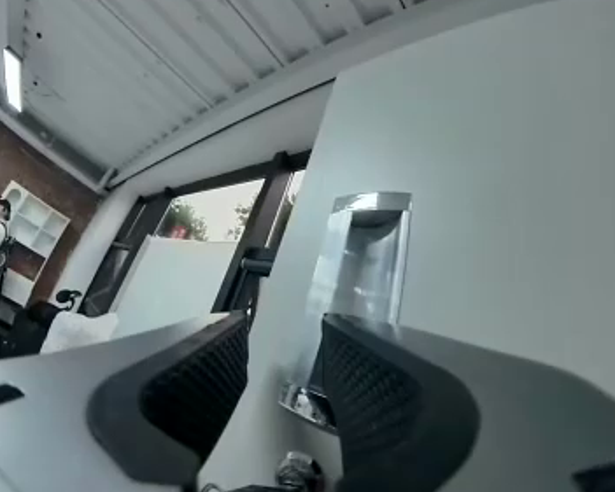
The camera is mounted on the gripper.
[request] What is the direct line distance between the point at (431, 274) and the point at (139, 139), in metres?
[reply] 3.181
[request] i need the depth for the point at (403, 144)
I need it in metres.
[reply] 0.163
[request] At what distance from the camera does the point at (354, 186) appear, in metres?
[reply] 0.172
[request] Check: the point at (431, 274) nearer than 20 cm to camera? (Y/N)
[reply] Y
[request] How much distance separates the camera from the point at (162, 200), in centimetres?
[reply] 262.1
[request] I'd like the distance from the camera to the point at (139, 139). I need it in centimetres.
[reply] 240.6
